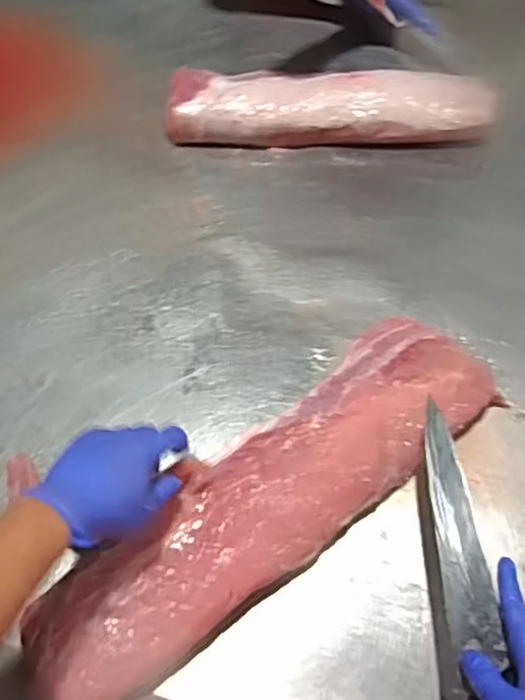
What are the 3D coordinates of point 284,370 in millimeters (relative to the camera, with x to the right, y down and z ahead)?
(24, 21, 793)

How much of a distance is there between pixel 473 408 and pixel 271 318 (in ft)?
0.798

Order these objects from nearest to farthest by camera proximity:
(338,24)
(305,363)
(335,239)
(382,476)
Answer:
(382,476) < (305,363) < (335,239) < (338,24)

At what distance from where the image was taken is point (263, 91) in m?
0.929

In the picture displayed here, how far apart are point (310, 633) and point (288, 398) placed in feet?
0.763

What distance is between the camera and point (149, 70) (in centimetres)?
102.6

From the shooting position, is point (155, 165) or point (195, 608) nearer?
point (195, 608)

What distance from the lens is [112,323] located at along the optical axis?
0.822 meters

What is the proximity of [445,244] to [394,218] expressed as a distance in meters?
0.071

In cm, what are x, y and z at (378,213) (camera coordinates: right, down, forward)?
(14.9, -17.8, 89.4)

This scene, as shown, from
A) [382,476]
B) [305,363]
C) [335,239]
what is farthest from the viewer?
[335,239]

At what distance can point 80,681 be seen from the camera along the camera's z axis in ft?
1.930

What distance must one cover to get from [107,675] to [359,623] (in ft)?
0.767

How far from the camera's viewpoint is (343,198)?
906 mm

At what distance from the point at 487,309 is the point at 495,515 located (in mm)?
243

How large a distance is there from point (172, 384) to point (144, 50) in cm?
58.3

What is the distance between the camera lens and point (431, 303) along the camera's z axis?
843 mm

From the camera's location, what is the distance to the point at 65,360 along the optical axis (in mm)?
798

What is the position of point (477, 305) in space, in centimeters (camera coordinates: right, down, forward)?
(25.4, -5.5, 83.9)

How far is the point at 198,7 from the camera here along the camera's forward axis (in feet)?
3.584

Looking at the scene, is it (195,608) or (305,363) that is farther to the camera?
(305,363)

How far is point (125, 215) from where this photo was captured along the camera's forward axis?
2.974ft
